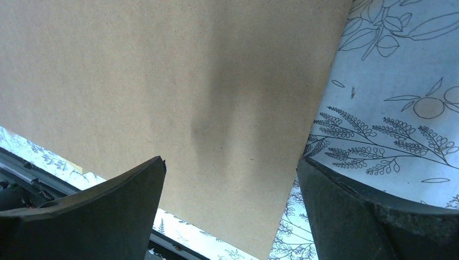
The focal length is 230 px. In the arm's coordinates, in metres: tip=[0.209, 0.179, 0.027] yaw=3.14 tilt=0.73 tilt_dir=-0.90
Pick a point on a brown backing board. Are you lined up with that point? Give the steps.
Brown backing board: at (162, 81)
Going straight down, the gripper lands at: (246, 149)
Offset right in the picture ≈ -0.074 m
Offset up in the picture ≈ 0.044 m
Picture right, in the arm's axes = (cos(yaw), sin(yaw)) = (cos(3.14), sin(3.14)) = (-1.000, 0.002)
Picture up, in the arm's axes = (-sin(yaw), cos(yaw)) = (-0.002, -1.000)
Move = offset right × picture right + offset up × picture up = -0.074 × (-1.000, 0.002) + 0.044 × (-0.002, -1.000) = (0.074, -0.044) m
New position = tip + move = (0.209, 0.179) + (0.074, -0.044) = (0.283, 0.135) m
Distance to move = √(0.074² + (-0.044)²) = 0.086 m
Lined up (within 0.02 m)? 0.086 ≥ 0.02, so no
